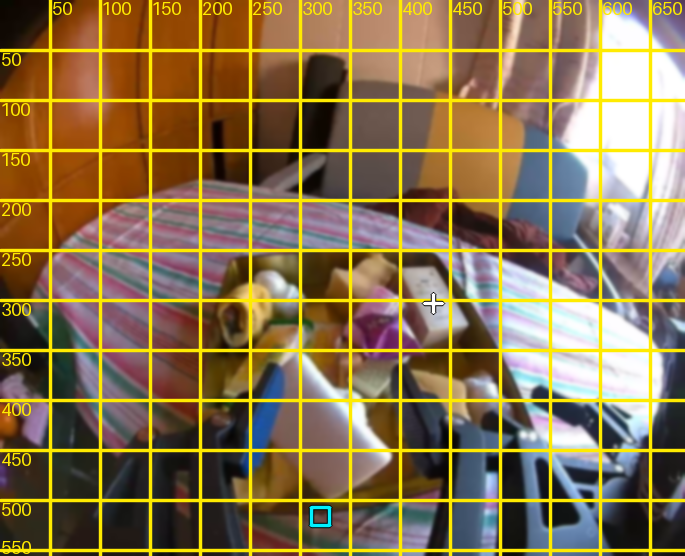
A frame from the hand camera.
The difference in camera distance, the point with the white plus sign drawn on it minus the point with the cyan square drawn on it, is 0.115 m.
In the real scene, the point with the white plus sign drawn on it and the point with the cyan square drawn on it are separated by 0.236 m, point to point.
